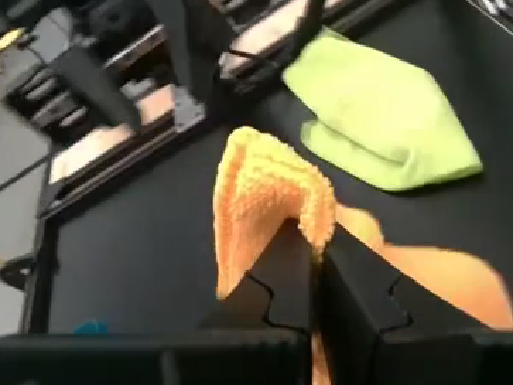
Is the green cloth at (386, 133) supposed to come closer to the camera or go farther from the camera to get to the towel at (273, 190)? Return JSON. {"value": "closer"}
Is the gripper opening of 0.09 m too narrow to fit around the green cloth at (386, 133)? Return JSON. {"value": true}
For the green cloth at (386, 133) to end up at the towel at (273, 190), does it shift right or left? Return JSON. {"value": "left"}
